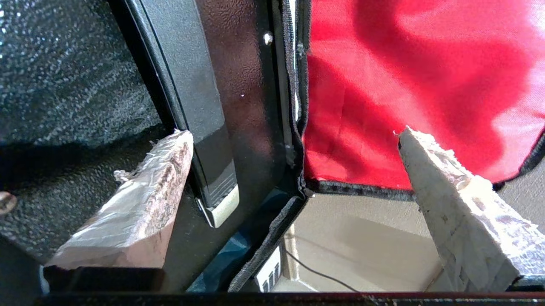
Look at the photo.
(1) Can you measure the spot at (441,216) to the spot at (320,21)? Use mm. Just the number.
Solution: 159
(2) When you look at this photo, can you tell me which of the two, the spot at (517,88) or the spot at (314,189), is positioned farther away from the camera that took it?
Solution: spot at (314,189)
(3) Estimate the distance from the camera to the spot at (406,34). Use mm. Just the number.
Solution: 186
(4) depth from camera for the spot at (320,21)
Use mm. Just the number.
Solution: 197
(5) What depth does the camera see the spot at (86,205) at? Use mm. Just the number.
Solution: 123
